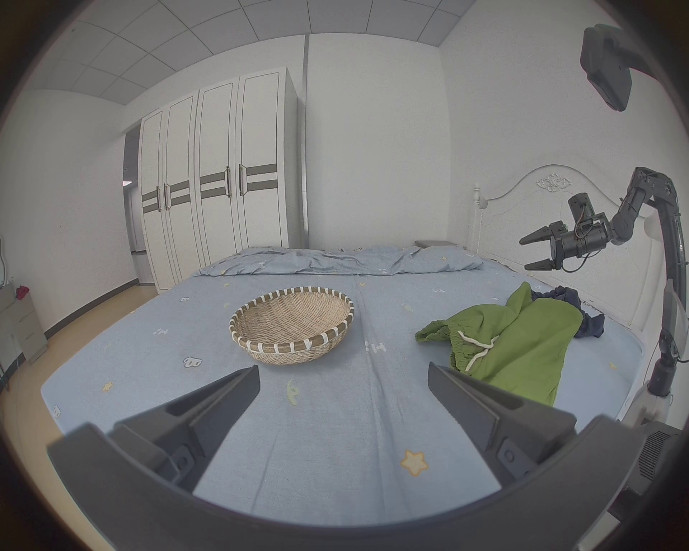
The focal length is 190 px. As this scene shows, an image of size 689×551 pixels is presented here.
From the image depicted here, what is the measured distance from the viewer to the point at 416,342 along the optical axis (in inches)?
15.98

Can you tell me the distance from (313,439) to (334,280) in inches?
25.10

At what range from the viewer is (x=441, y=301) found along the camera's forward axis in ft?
1.946

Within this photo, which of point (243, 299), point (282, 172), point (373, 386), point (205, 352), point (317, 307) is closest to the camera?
point (373, 386)

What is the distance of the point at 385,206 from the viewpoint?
1.800 m

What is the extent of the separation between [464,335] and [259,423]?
36.2 cm

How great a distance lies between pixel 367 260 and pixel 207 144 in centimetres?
153.6

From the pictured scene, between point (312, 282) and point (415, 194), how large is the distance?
1.578 metres

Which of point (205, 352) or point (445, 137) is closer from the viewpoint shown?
point (205, 352)

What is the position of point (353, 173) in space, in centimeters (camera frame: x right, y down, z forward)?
(8.2, -101.0, 168.5)

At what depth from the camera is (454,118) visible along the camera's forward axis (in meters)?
1.385

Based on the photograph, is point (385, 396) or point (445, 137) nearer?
point (385, 396)

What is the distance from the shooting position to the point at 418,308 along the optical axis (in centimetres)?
56.0

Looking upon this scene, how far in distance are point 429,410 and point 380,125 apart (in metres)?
2.153

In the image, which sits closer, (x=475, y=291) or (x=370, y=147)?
(x=475, y=291)

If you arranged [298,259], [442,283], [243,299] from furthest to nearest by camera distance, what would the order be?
[298,259] → [442,283] → [243,299]

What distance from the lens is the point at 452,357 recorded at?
0.981 feet

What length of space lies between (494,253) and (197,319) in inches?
68.11

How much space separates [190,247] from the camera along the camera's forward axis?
4.332 feet

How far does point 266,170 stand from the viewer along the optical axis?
1.185 meters

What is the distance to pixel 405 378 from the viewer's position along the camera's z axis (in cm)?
30.8

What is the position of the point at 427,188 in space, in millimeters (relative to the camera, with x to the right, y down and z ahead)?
(866, -924, 1750)

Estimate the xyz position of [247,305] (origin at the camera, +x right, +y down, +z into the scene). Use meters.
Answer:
(-0.245, 0.073, 0.432)
